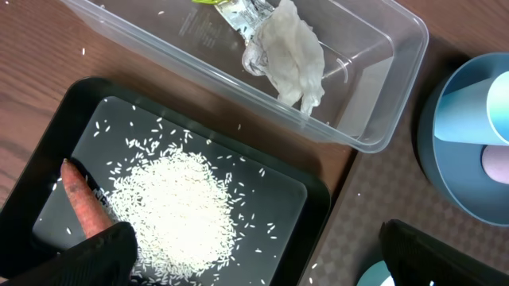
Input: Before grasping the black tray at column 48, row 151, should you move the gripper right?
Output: No
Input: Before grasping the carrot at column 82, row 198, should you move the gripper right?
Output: No
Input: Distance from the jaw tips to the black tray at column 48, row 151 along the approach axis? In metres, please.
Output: 0.135 m
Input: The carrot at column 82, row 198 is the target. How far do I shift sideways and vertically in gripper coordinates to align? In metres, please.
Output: 0.165 m to the left and 0.081 m down
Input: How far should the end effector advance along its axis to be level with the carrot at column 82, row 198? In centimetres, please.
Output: 12.4 cm
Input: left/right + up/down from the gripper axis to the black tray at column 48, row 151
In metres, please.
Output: 0.189 m to the left and 0.037 m down
